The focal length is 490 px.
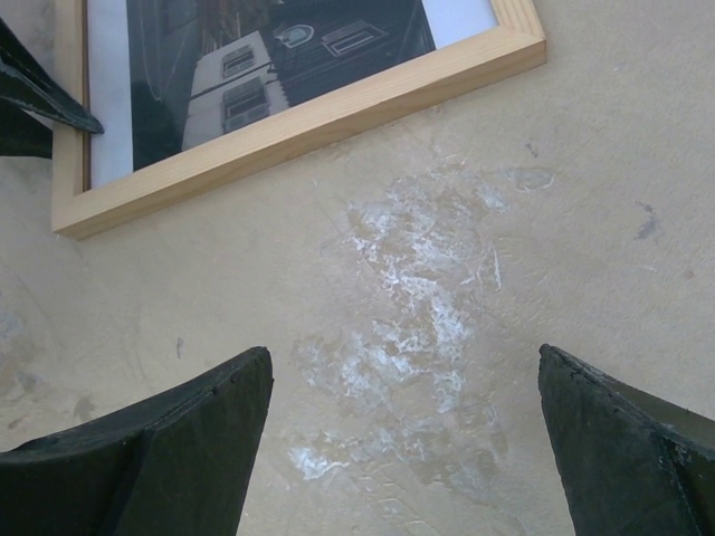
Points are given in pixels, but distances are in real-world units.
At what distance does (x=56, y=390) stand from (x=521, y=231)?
31.2cm

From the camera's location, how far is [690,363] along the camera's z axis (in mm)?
198

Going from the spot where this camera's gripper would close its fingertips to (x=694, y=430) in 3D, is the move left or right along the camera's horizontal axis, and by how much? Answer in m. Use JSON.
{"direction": "right", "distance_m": 0.042}

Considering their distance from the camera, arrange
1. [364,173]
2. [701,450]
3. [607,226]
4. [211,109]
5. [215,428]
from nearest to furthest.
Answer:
[701,450]
[215,428]
[607,226]
[364,173]
[211,109]

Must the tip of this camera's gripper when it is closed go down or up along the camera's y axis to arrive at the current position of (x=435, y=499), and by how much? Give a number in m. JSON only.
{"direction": "down", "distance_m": 0.082}

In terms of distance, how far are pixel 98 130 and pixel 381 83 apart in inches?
8.83

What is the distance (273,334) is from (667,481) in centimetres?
23.4

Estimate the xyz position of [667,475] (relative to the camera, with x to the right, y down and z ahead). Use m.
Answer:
(0.048, 0.032, 0.070)

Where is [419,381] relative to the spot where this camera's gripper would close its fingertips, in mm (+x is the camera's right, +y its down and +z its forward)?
(18, 29, 96)

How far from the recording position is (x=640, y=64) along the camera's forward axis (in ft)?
0.787

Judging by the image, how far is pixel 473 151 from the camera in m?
0.264

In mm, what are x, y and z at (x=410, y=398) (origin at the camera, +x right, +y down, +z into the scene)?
(27, 66, 243)

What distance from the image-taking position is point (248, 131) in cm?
30.6

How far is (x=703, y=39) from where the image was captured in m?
0.231

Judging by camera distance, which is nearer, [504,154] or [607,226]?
[607,226]

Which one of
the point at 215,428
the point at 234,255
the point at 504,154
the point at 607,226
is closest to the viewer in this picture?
the point at 215,428

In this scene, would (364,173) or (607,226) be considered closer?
(607,226)

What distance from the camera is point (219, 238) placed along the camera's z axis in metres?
0.316

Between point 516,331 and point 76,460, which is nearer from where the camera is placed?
point 76,460

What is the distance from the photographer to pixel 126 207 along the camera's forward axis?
1.094 feet

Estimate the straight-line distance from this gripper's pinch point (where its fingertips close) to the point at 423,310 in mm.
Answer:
107

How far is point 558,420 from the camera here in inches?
4.87

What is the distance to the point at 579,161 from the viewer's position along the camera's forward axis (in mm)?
240

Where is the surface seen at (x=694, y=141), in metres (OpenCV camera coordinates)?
(0.165, -0.062, 0.220)

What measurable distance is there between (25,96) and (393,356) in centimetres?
28.3

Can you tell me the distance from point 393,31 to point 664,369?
0.244m
